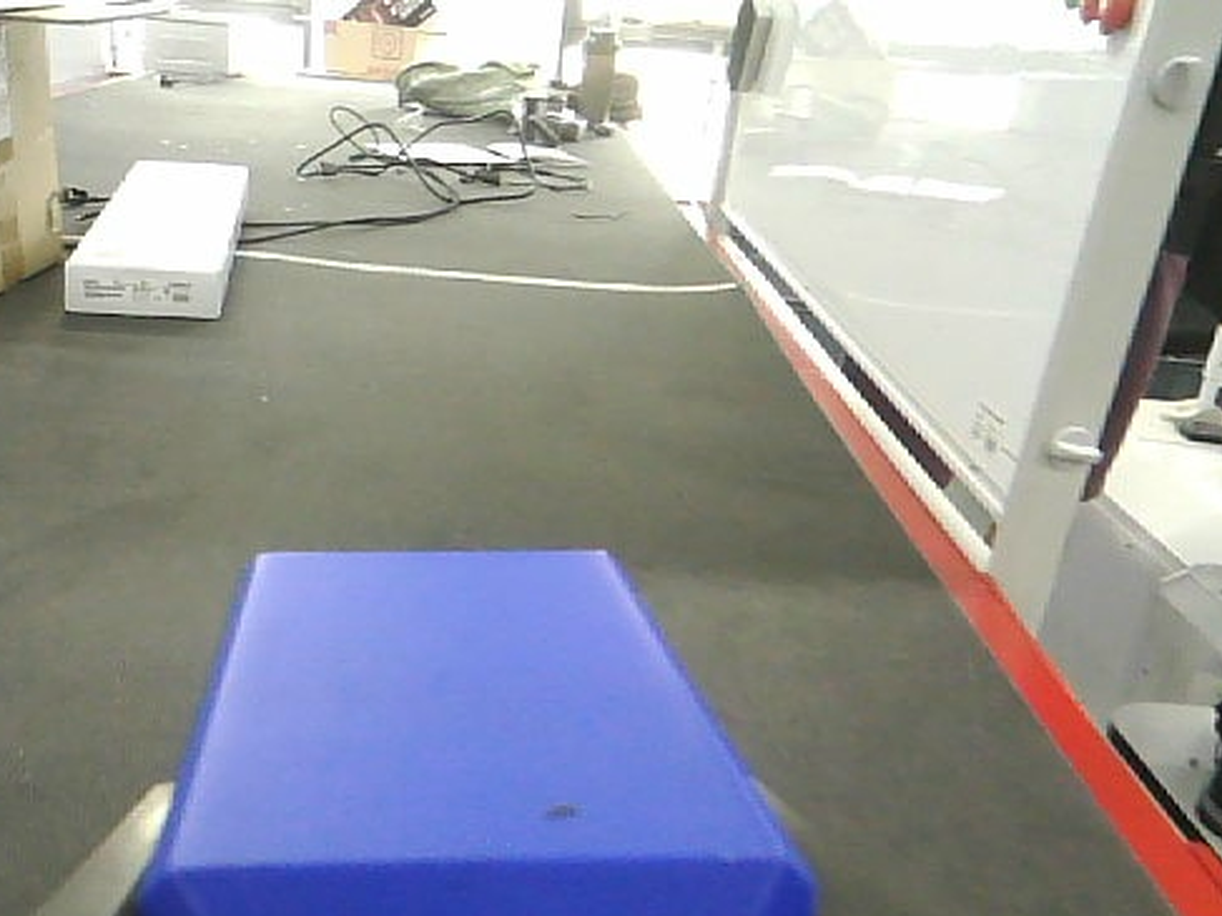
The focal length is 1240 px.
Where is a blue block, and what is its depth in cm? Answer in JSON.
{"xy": [478, 892], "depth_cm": 8.2}
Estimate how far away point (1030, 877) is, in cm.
50.4
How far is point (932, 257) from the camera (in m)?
0.951
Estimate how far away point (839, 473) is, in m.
0.902
